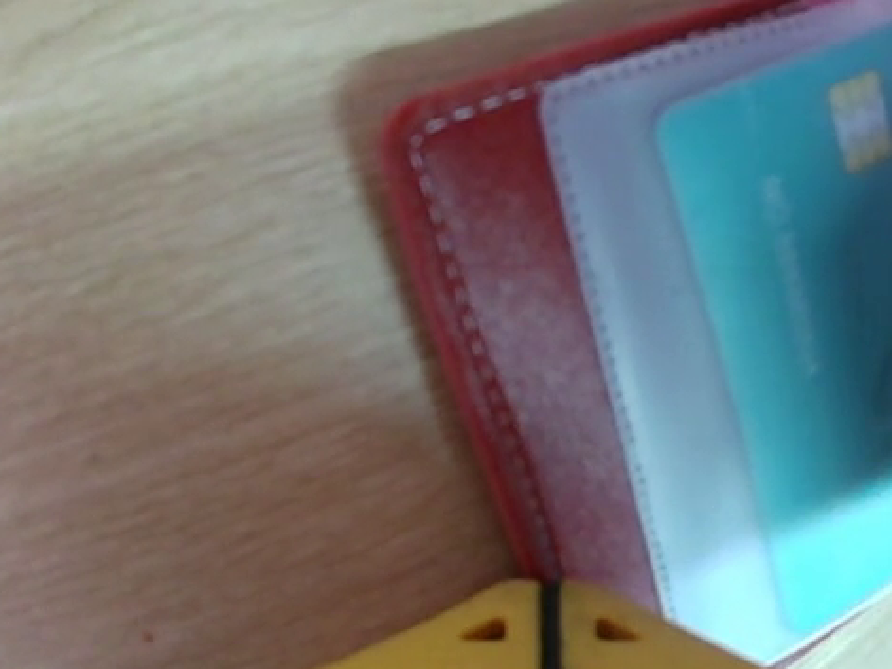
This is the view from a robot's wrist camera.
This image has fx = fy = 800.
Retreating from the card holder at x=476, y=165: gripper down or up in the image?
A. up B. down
B
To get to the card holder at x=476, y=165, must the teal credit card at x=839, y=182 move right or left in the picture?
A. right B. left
B
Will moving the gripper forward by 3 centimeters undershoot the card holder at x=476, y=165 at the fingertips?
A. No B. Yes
A
